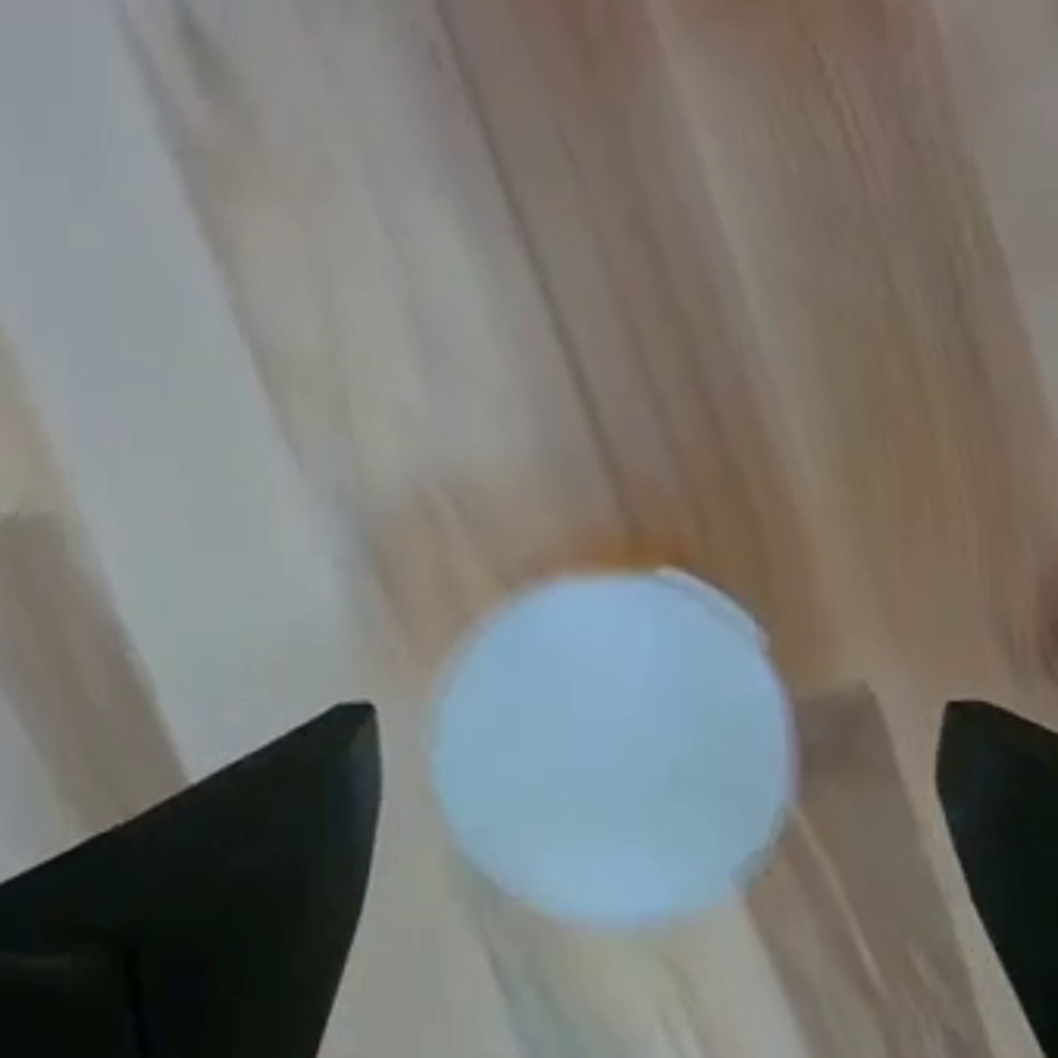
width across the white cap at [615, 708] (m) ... 0.04
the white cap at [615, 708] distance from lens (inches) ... 5
